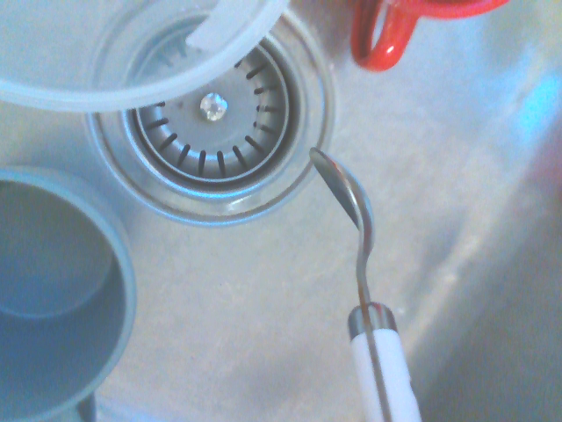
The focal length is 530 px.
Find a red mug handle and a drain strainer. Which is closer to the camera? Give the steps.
Red mug handle: pixel (386, 40), depth ≈ 23.4 cm
Drain strainer: pixel (206, 119), depth ≈ 27.6 cm
Depths: 23.4 < 27.6
Closer: red mug handle
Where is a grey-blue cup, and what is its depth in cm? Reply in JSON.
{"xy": [54, 290], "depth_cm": 27.1}
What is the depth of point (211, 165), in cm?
28.1
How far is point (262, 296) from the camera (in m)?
0.290
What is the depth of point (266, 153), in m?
0.281
